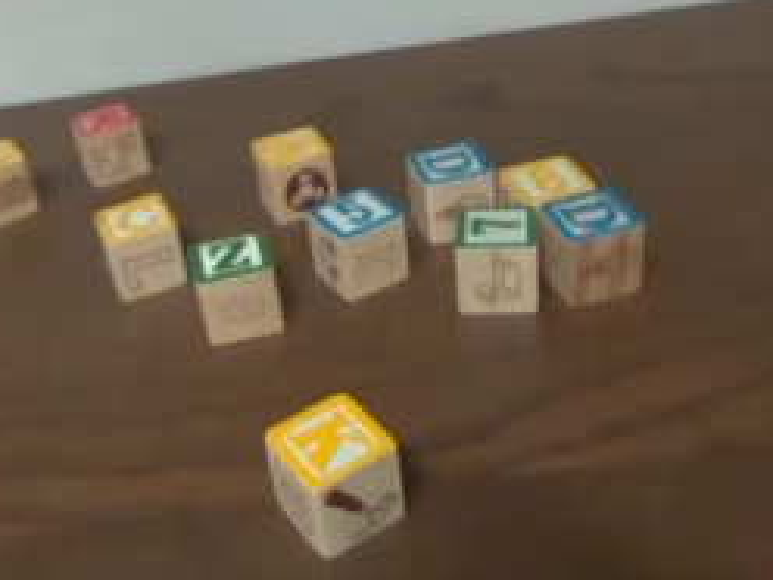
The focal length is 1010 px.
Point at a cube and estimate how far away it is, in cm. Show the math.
Position in the image: (235, 282)
Edges: (225, 237), (246, 338)
Size in pixels = sqrt((246 - 225)**2 + (338 - 237)**2) = 103 px
Actual size ~ 4.0 cm
Depth = focal length * actual size / size in pixels = 1010 * 4.0 / 103 = 39.2 cm
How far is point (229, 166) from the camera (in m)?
0.520
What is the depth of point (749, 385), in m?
0.335
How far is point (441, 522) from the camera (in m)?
0.307
